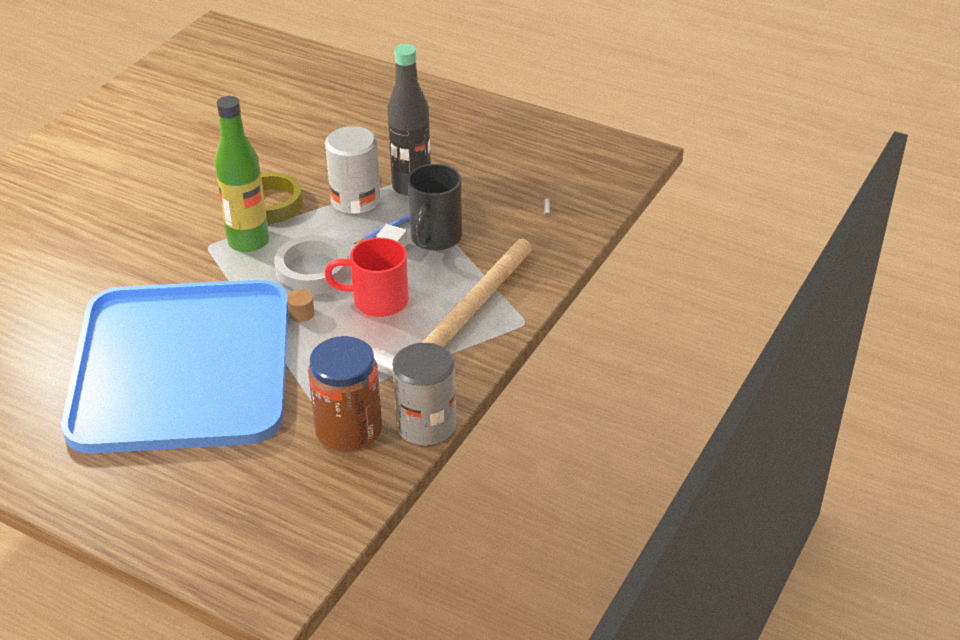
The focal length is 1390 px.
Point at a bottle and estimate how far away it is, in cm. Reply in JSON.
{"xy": [239, 182], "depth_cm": 189.4}
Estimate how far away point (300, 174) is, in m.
2.117
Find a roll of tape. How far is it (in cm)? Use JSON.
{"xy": [307, 248], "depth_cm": 196.1}
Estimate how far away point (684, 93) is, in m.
3.581
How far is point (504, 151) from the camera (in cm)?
216.0
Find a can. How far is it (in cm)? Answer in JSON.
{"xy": [424, 393], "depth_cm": 162.2}
